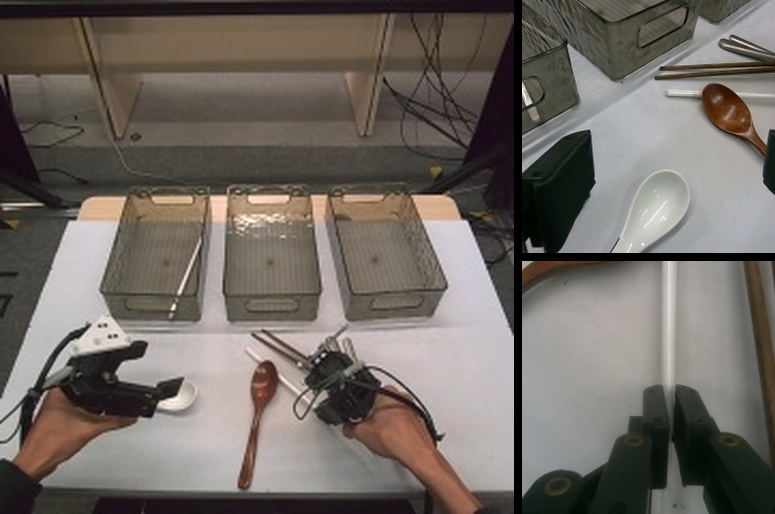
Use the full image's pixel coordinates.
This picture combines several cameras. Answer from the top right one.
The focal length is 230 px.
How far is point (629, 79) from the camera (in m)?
0.277
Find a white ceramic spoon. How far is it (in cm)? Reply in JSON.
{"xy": [653, 210], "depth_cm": 18.5}
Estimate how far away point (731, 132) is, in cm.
23.7
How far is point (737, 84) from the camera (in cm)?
29.1
